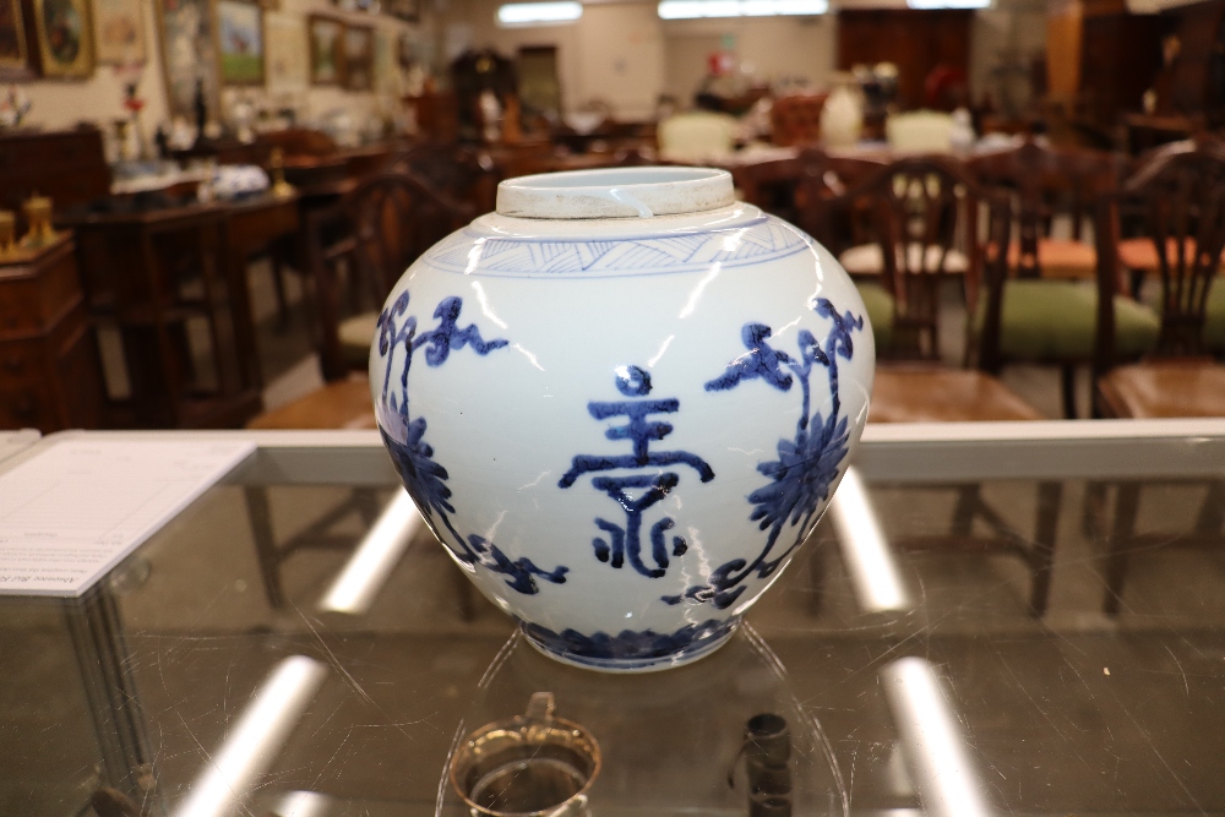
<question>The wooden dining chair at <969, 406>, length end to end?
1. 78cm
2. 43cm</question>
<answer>1. 78cm</answer>
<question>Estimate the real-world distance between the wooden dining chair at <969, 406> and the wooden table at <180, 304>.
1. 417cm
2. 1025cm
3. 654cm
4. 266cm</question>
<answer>4. 266cm</answer>
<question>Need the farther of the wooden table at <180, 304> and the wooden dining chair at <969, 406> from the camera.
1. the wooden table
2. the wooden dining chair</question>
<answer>1. the wooden table</answer>
